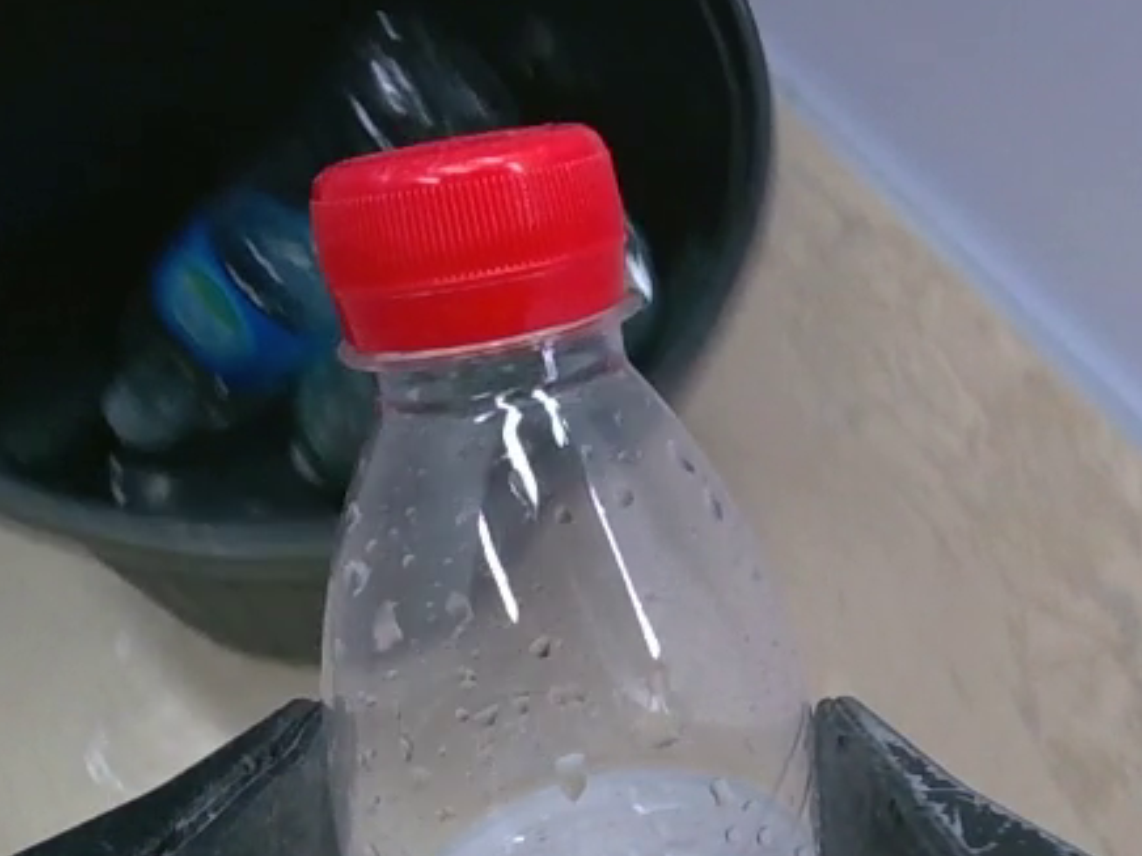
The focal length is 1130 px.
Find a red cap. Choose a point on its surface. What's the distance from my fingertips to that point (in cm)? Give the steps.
Where the fingertips would meet: at (583, 718), depth ≈ 14.8 cm
Red cap: at (464, 223), depth ≈ 10.8 cm
Forward = object depth - fingertip depth = 10.8 - 14.8 = -4.0 cm
Right of the fingertips ≈ -0.9 cm
Down from the fingertips ≈ -5.4 cm
Total distance = √(forward² + right² + down²) = √((-4.0)² + (-0.9)² + (-5.4)²) = 6.8 cm
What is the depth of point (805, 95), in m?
0.62
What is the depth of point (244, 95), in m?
0.39
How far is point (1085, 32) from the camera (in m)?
0.49
